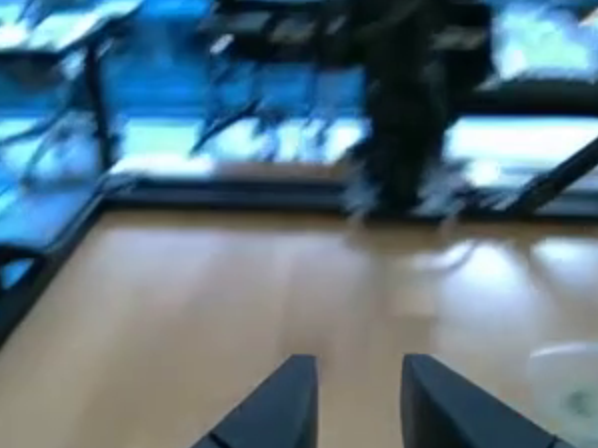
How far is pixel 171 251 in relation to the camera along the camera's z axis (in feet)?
2.23

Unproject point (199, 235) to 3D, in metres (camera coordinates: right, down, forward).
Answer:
(-0.110, 0.013, 0.709)

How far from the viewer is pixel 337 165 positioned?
2.710 feet

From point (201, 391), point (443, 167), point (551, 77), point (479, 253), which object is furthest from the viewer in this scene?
point (551, 77)

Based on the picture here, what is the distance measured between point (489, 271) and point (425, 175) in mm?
135

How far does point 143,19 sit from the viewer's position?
2.68 metres

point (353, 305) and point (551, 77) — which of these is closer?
point (353, 305)

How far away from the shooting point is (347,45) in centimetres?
55.2

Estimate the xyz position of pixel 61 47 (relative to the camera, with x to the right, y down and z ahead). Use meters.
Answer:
(-0.555, -0.410, 1.521)

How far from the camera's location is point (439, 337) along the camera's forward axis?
56.4 cm

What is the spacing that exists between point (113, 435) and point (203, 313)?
15.4cm

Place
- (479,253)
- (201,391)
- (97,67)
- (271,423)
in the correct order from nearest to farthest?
1. (271,423)
2. (201,391)
3. (479,253)
4. (97,67)

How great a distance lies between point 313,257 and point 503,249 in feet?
0.66

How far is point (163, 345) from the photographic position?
0.56 metres

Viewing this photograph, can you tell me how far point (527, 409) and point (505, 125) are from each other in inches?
21.37

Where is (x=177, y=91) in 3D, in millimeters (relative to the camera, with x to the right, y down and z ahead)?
(-526, -565, 2810)

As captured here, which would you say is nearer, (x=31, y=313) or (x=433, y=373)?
(x=433, y=373)

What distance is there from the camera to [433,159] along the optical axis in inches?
28.54

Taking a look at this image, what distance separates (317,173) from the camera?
2.644 ft

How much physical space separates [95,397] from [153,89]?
2462mm

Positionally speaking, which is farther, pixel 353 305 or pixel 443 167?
pixel 443 167

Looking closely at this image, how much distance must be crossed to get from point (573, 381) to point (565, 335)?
114 mm

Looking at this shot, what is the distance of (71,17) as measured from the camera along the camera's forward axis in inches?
68.63
